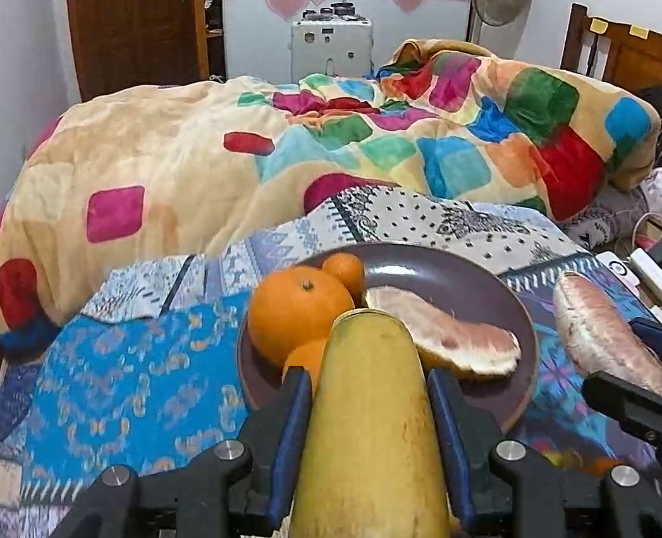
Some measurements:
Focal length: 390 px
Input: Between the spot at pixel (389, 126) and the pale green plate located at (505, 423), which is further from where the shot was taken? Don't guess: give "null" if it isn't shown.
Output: null
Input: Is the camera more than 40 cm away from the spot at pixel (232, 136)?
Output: Yes
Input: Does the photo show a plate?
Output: Yes
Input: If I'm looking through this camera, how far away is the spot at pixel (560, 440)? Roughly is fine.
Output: 19 cm
